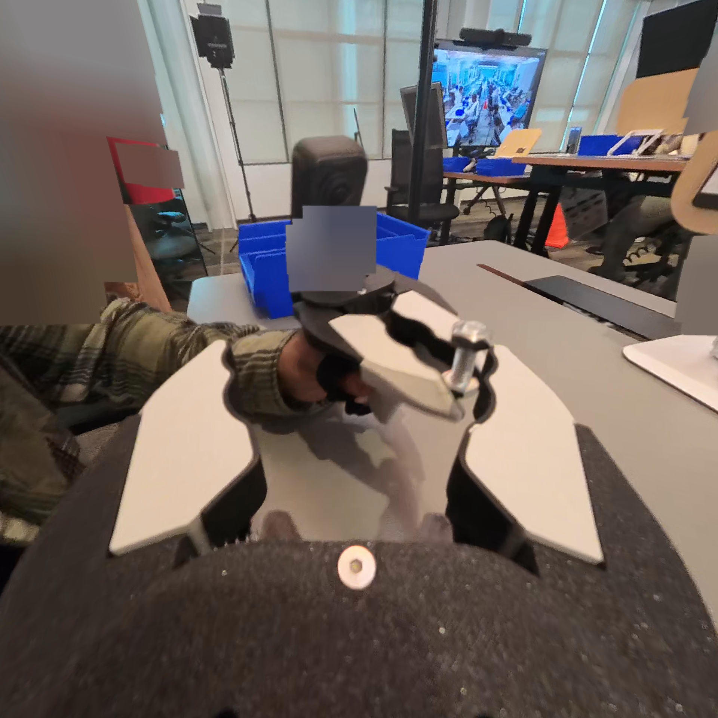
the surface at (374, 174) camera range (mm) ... 4724
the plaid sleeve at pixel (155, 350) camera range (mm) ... 301
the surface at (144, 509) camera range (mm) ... 61
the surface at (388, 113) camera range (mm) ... 4460
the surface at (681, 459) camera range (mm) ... 257
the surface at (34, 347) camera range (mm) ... 262
